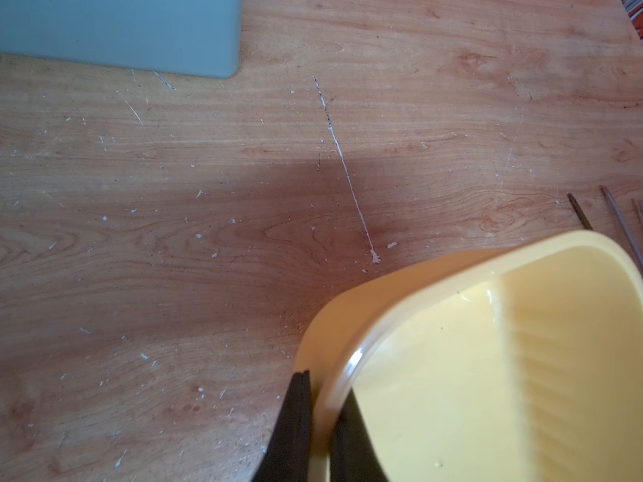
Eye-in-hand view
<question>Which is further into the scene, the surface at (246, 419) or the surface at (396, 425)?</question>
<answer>I'd go with the surface at (246, 419).</answer>
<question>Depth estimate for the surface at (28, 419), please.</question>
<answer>The depth is 0.153 metres.</answer>
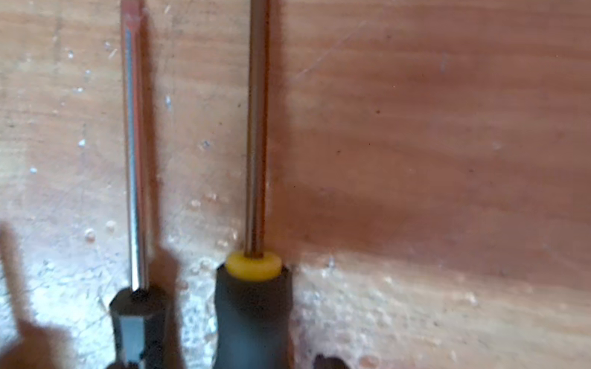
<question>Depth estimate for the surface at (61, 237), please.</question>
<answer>The depth is 0.133 metres.</answer>
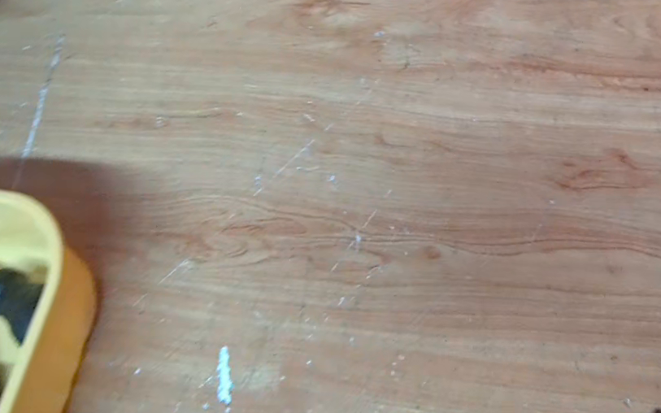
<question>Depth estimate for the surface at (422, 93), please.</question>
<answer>The depth is 0.383 metres.</answer>
